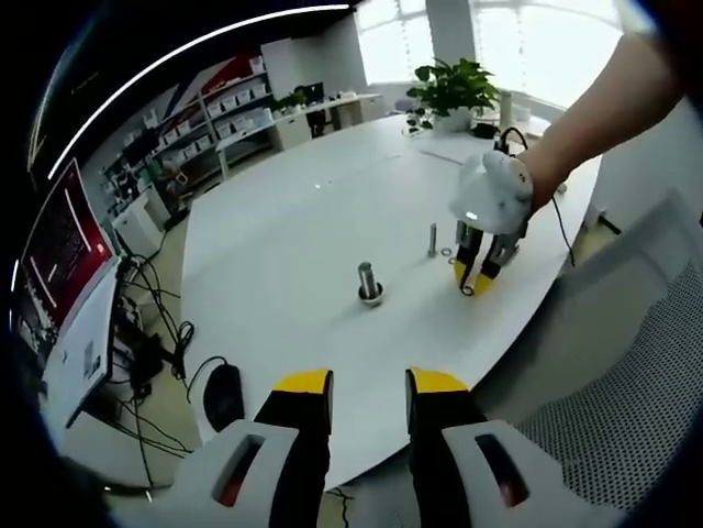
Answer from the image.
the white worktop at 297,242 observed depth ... 46.5 centimeters
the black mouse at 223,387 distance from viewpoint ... 24.2 centimeters
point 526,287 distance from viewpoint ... 30.0 centimeters
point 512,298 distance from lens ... 29.4 centimeters
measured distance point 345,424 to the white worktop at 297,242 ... 35.5 centimeters
